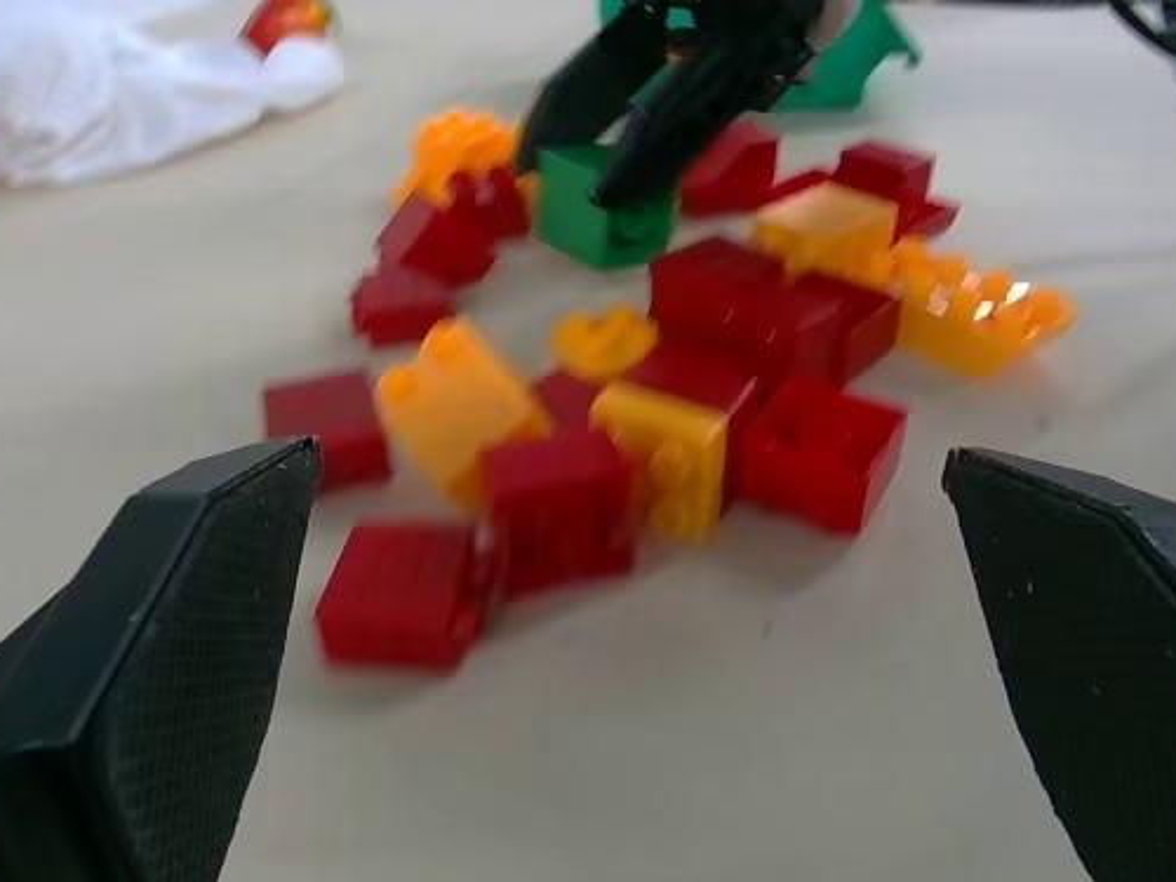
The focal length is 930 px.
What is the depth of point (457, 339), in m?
0.234
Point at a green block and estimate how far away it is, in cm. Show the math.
Location: (603, 238)
Endpoints: (536, 204), (673, 212)
Apparent size = √((673 - 536)² + (212 - 204)²) = 137 px
Physical size ≈ 5.4 cm
Distance from the camera = focal length × physical size / apparent size = 930 × 5.4 / 137 = 36.7 cm
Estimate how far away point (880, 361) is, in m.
0.282
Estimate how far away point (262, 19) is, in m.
0.617
